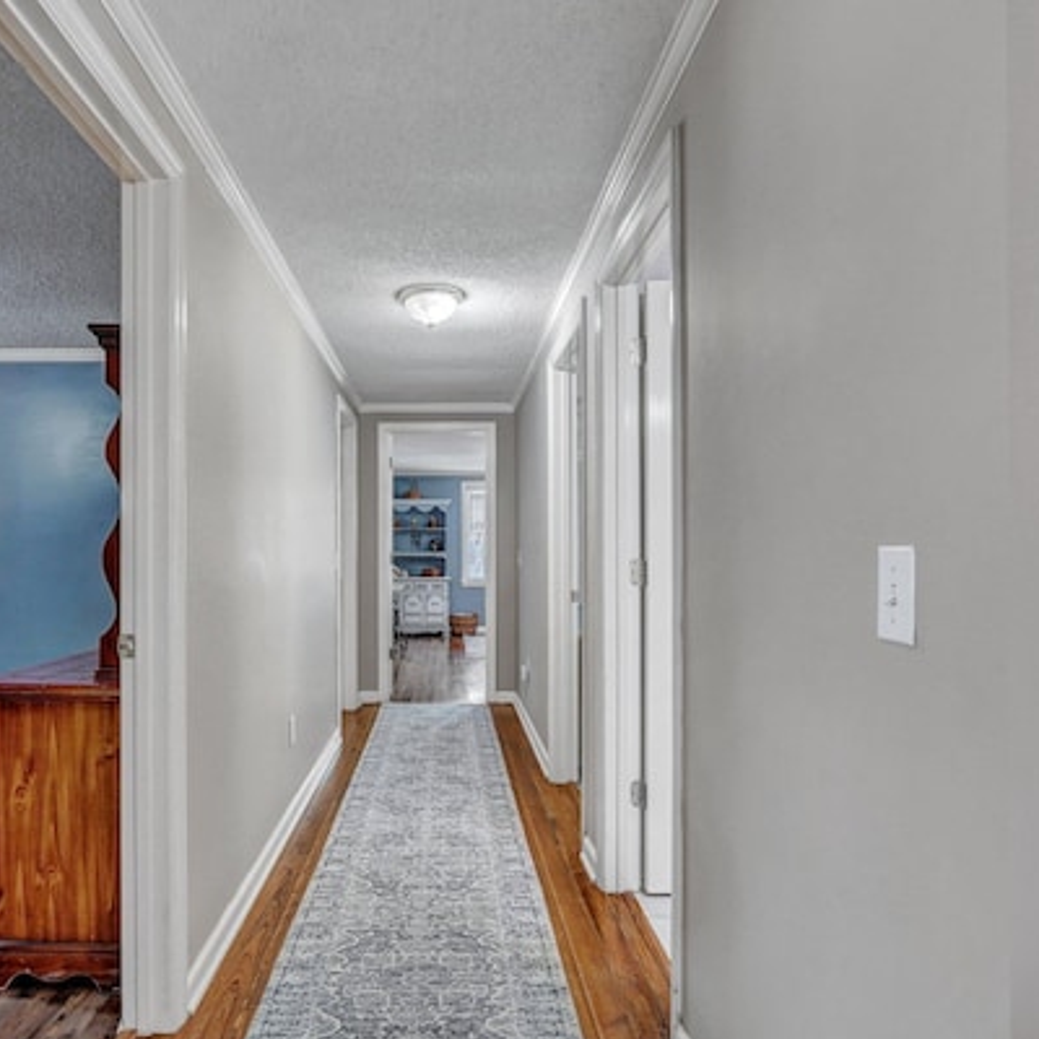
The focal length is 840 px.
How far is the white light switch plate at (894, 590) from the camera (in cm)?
95.5
